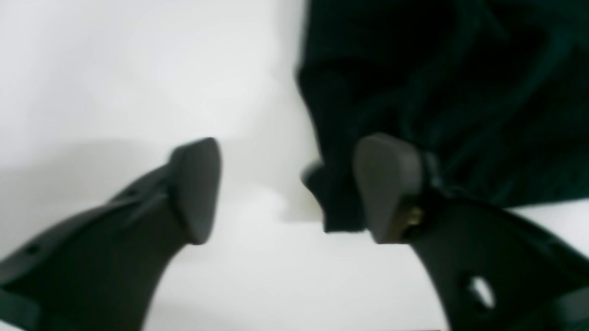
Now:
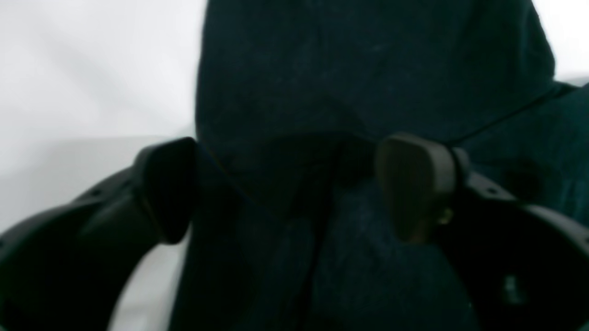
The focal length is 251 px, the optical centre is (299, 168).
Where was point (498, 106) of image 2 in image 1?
out of view
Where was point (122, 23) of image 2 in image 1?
out of view
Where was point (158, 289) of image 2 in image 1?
out of view
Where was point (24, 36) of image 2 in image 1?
out of view
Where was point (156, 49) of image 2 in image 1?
out of view
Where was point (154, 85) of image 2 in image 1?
out of view
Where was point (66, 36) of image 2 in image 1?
out of view
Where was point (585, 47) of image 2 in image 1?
out of view
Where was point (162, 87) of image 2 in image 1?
out of view
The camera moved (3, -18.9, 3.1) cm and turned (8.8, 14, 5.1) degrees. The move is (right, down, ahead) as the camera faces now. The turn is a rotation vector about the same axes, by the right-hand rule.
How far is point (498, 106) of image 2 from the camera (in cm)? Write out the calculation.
Match in image 1: out of view, so can't triangulate
Depth by eye ≈ 13.3 cm
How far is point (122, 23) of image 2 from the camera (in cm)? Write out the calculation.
Match in image 1: out of view, so can't triangulate
Depth by eye ≈ 11.7 cm
